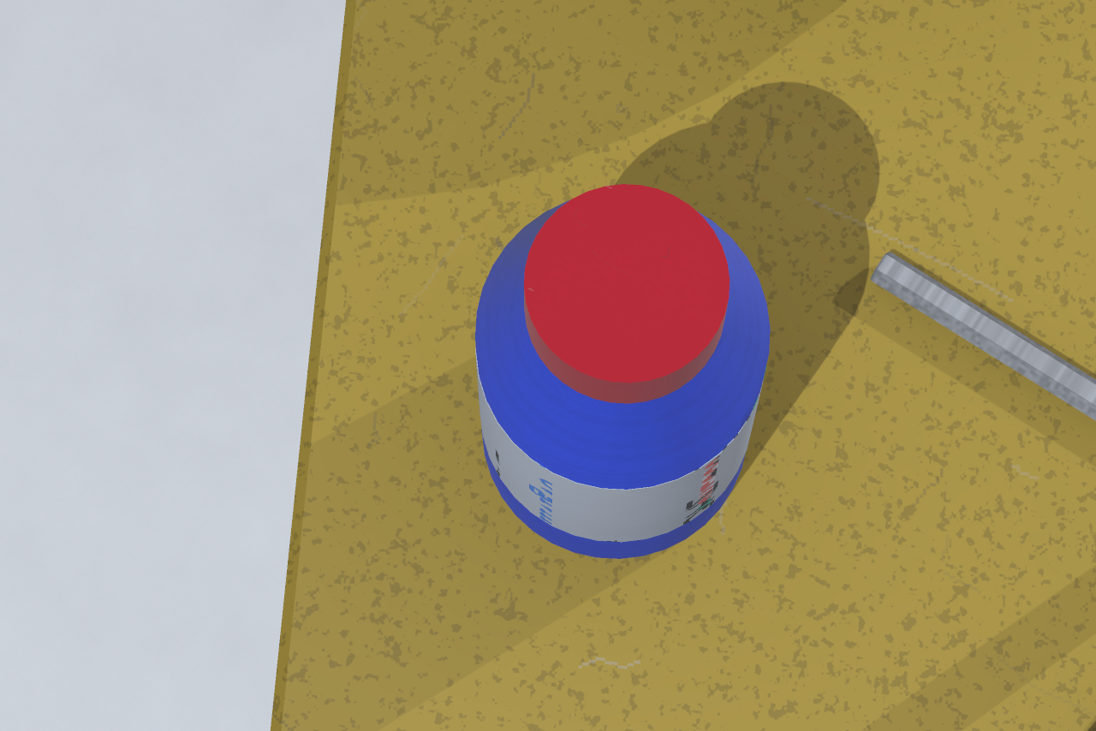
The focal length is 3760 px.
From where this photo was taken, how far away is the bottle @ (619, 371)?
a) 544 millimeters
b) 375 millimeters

a)

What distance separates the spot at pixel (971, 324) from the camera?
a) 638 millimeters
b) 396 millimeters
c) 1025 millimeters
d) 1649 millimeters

a)

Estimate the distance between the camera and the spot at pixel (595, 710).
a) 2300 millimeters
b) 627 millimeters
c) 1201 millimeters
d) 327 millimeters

b)

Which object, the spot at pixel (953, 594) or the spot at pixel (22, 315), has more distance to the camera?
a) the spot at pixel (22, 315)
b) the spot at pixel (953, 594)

a)

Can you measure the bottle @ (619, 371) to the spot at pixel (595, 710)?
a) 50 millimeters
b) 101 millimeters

b)

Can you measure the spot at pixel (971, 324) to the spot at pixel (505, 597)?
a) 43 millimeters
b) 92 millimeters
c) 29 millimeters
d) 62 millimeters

b)

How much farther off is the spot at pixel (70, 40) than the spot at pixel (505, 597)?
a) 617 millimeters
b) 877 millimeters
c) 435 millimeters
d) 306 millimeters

b)

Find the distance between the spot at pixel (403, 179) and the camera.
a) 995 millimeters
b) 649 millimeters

b)

